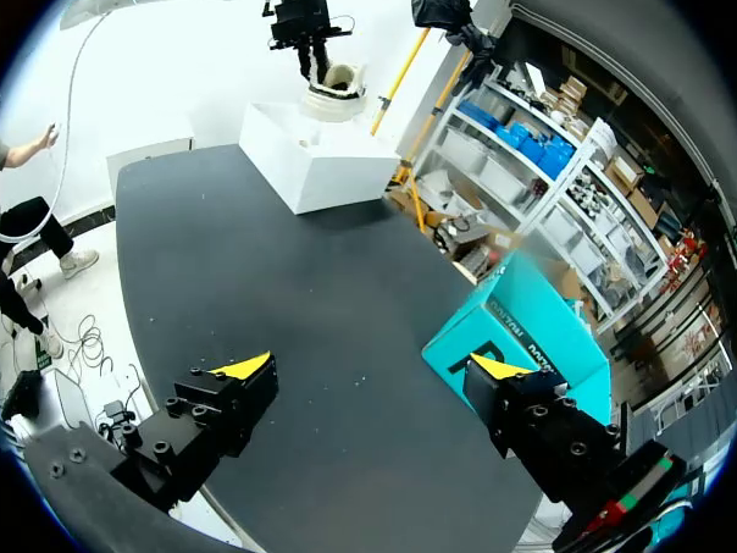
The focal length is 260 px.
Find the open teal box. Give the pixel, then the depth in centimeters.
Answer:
(530, 335), 52.6 centimeters

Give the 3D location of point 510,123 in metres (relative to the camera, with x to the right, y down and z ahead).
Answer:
(1.420, -1.521, 1.943)

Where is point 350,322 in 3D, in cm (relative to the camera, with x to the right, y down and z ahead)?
(-2.9, 7.5, 41.3)

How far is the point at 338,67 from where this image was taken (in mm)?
315

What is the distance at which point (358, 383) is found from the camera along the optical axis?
1.136 ft

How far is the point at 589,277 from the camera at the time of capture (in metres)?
1.576

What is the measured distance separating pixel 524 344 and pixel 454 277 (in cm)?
25.0

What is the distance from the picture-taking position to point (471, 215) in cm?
199.7

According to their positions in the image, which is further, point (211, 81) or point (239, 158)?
point (211, 81)

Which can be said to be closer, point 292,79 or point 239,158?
point 239,158

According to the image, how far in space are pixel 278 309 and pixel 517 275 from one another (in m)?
0.506

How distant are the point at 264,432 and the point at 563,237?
2.289m

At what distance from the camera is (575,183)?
1468mm

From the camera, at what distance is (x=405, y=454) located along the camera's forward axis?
29.4cm

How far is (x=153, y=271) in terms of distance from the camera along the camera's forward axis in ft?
1.011

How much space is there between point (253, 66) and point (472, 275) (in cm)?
202.6

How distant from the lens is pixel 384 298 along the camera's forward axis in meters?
0.478

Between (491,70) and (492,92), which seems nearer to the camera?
(491,70)
